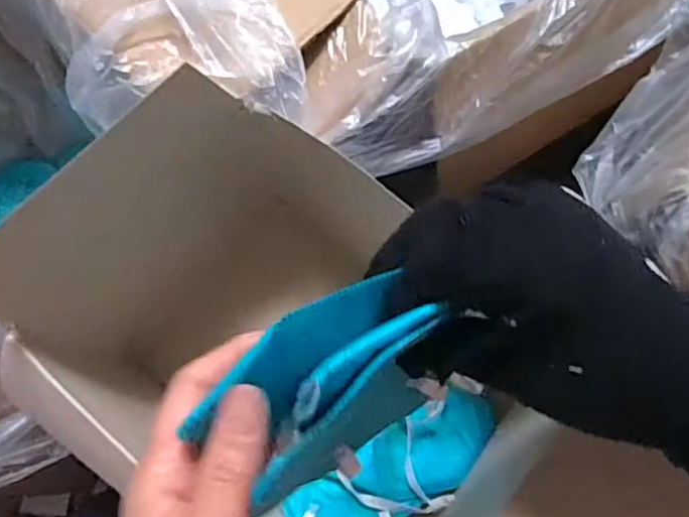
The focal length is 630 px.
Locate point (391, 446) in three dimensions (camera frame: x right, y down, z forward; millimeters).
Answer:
(35, 138, 478)

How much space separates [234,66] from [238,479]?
0.345m

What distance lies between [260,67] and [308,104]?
0.159 feet

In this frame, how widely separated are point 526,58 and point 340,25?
0.526ft

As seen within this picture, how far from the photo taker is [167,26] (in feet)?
1.684

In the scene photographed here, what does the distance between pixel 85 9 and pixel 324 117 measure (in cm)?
23.7

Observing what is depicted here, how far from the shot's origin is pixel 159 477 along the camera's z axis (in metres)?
0.244

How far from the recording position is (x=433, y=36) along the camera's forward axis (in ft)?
1.591

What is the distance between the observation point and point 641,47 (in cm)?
55.8

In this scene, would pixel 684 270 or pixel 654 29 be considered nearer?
pixel 684 270

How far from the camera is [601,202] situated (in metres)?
0.539

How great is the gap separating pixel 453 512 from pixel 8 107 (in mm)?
827

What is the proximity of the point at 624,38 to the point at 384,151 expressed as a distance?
0.812 feet

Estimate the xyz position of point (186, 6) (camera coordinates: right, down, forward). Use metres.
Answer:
(-0.125, -0.201, 0.480)

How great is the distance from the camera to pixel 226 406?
0.774 feet

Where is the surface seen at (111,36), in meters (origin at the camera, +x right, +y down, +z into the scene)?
(-0.197, -0.189, 0.516)

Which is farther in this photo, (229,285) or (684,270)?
(229,285)

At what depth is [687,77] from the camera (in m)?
0.525

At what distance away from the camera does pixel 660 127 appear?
53.8cm

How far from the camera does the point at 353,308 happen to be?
0.815 ft
